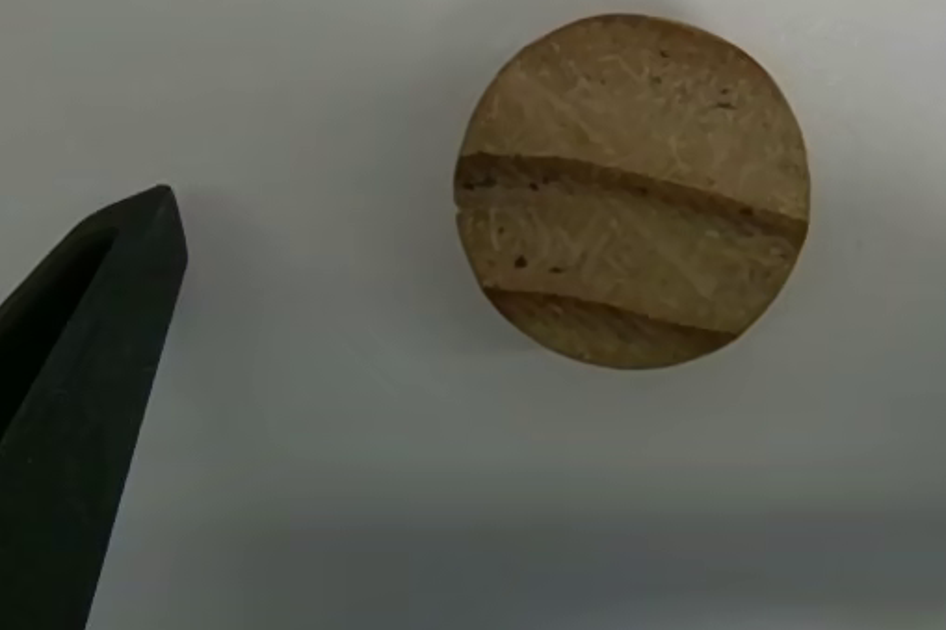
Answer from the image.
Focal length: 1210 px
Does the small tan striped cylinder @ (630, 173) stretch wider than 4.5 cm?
No
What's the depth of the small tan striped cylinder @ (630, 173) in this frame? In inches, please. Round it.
4
